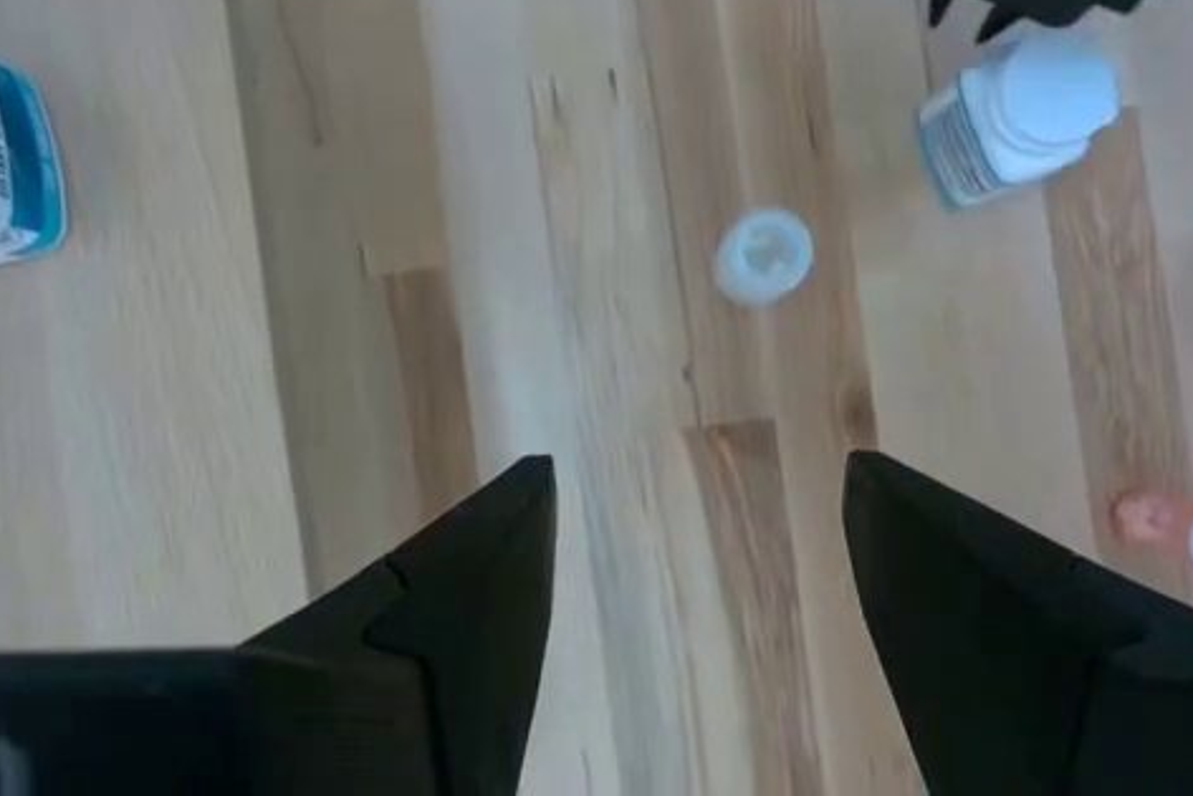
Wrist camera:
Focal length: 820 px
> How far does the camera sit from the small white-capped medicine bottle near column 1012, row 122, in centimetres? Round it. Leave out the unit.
28
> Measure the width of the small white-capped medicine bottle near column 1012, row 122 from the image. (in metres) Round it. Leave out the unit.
0.05
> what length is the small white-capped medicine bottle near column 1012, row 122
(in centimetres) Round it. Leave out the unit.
8
